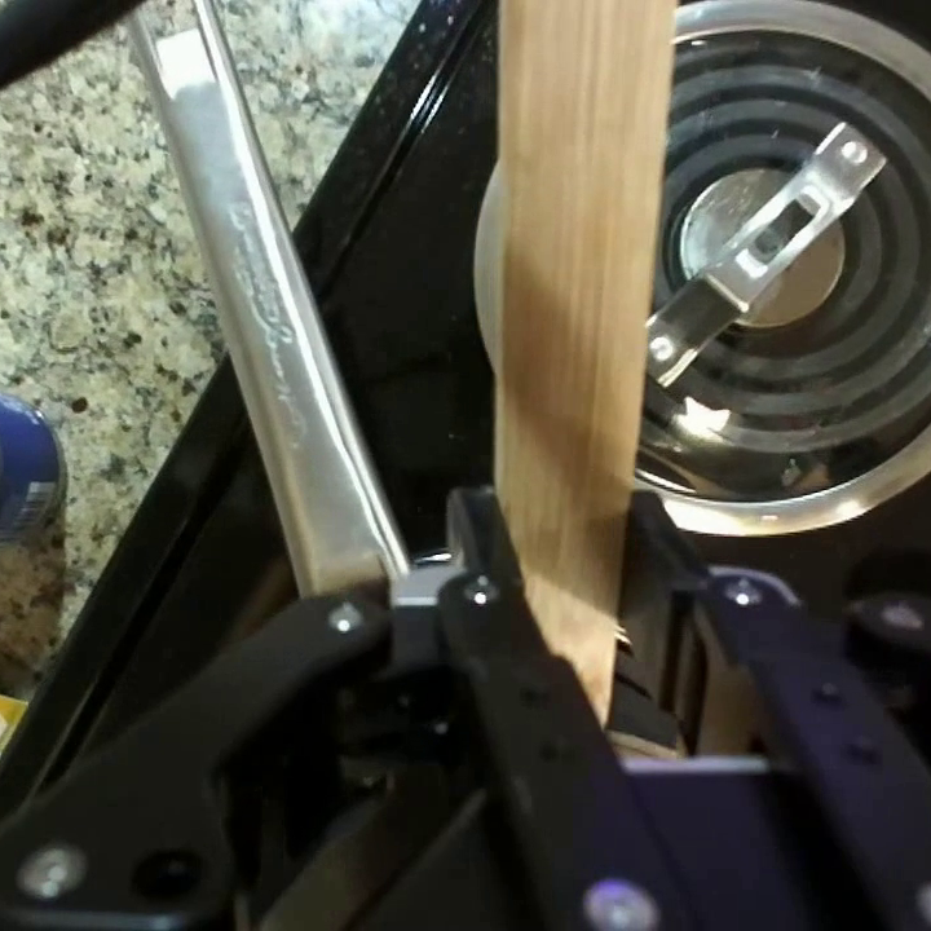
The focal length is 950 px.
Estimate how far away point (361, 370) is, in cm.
33.4
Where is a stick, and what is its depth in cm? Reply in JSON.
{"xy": [585, 47], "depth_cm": 12.5}
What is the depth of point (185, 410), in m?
0.394
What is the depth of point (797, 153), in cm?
31.5
